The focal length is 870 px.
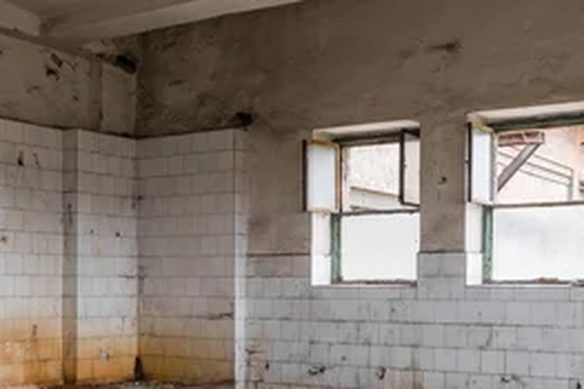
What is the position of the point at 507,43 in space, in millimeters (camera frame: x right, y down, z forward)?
(1511, -1048, 6397)

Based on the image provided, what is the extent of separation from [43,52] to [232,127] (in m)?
1.69

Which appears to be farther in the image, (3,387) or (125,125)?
(125,125)

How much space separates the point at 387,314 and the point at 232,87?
240cm

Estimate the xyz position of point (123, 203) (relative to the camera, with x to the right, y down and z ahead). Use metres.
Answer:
(-1.50, 0.08, 7.66)

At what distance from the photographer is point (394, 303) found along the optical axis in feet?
21.9

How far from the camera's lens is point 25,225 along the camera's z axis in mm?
6851

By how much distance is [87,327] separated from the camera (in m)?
7.13

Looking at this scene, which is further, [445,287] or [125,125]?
[125,125]

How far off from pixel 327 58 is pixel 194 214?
1719 millimetres

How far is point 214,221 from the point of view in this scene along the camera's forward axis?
740 cm

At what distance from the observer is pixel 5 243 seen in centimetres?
666

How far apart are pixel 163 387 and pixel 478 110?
10.6 ft

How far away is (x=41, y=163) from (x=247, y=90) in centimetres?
184

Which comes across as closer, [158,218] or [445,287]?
[445,287]

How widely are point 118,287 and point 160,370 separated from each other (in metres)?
0.82

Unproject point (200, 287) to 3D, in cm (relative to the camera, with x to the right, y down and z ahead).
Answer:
(-79, 80, 739)

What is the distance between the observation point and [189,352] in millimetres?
7369

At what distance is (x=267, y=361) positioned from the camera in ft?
23.6

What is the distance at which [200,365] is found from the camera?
7301mm

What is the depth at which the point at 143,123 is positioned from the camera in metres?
7.98
